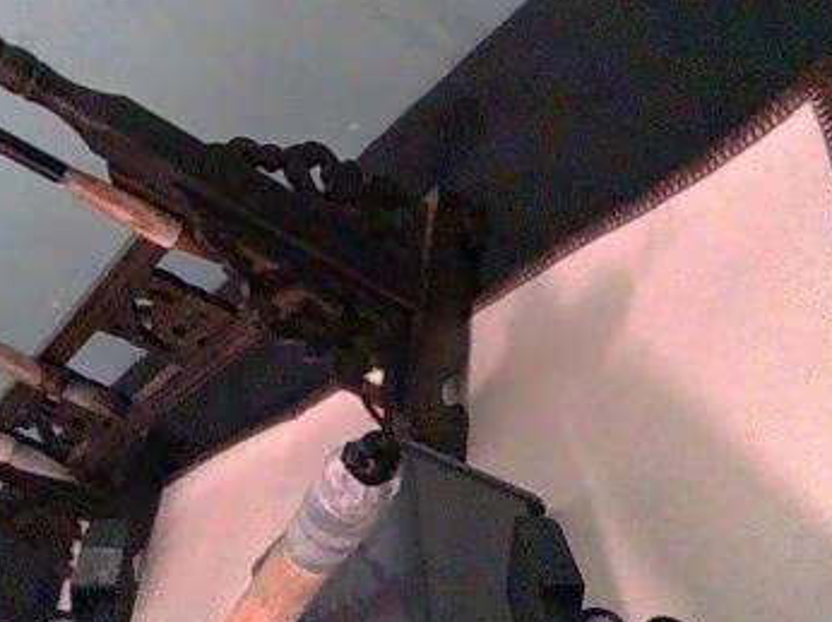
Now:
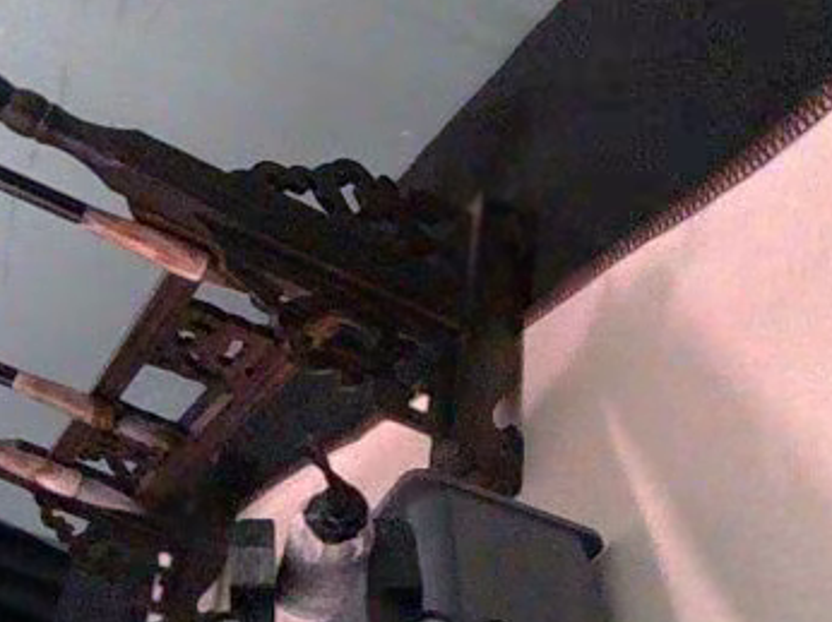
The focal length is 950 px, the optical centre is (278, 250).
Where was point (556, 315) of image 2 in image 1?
[504, 304]
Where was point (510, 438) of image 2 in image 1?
[457, 414]
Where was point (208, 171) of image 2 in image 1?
[188, 142]
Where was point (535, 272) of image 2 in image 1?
[483, 263]
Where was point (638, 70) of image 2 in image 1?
[592, 81]
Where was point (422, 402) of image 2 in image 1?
[377, 376]
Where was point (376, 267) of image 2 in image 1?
[339, 248]
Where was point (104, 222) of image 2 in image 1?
[83, 183]
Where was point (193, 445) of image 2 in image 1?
[135, 414]
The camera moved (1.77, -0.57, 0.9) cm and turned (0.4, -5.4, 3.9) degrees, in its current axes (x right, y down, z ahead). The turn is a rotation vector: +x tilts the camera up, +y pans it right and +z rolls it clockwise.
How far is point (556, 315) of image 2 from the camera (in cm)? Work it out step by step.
Same point in image 1: (504, 304)
Lens distortion: small
Without the rotation = (504, 304) rotated by (-0.4, 5.4, -3.9) degrees = (605, 293)
Shift in x = 605 − 556 = 49 px
Pixels from centre = 605 − 278 = 327 px
Depth = (focal length × move right − pixels from centre × move ahead) / shift = (950 × 1.77 − 327 × 0.9) / 49 = (1681.5 − 294.3) / 49 = 1387.2 / 49 = 28.3 cm
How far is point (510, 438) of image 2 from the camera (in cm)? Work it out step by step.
Same point in image 1: (457, 414)
Lens distortion: small
Without the rotation = (457, 414) rotated by (-0.4, 5.4, -3.9) degrees = (563, 409)
Shift in x = 563 − 510 = 53 px
Pixels from centre = 563 − 278 = 285 px
Depth = (focal length × move right − pixels from centre × move ahead) / shift = (950 × 1.77 − 285 × 0.9) / 53 = (1681.5 − 256.5) / 53 = 1425 / 53 = 26.9 cm
